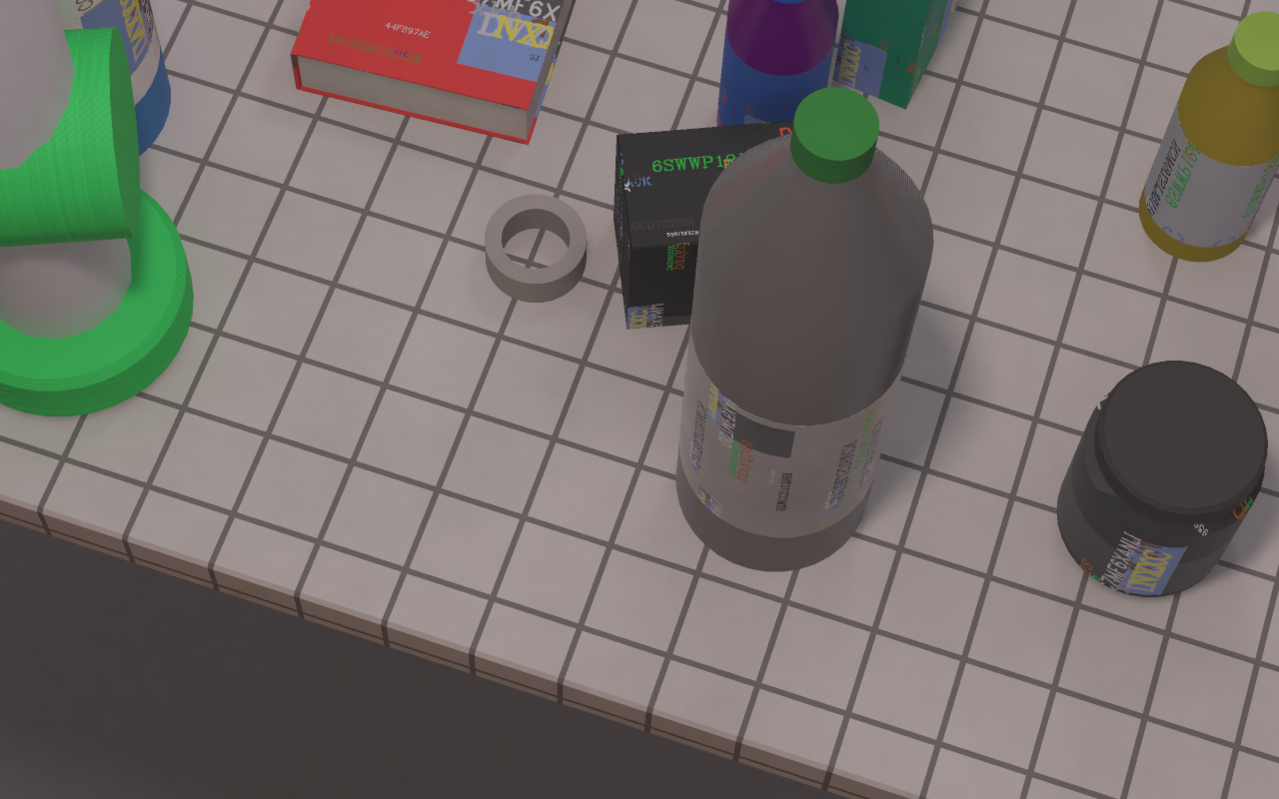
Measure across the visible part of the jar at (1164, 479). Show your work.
Real size ≈ 7.6 cm
Opposite edges: (1081, 437), (1243, 519)
Size in the image = sqrt((1243 - 1081)^2 + (519 - 437)^2) = 182 px
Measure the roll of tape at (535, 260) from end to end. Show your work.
Real size ≈ 5.2 cm
Opposite edges: (535, 194), (535, 302)
Size in the image = 302 - 194 = 108 px
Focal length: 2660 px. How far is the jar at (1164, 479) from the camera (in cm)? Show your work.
Distance = focal length * real size / size in the image = 2660 * 7.6 / 182 = 111.1 cm
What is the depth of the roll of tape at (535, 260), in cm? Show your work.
Distance = focal length * real size / size in the image = 2660 * 5.2 / 108 = 128.1 cm
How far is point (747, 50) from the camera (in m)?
1.20
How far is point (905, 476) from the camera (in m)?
1.21
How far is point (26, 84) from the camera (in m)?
1.02
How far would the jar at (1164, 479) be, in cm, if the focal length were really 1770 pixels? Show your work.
Distance = focal length * real size / size in the image = 1770 * 7.6 / 182 = 73.9 cm
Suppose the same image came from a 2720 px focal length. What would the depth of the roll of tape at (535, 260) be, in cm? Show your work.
Distance = focal length * real size / size in the image = 2720 * 5.2 / 108 = 131.0 cm
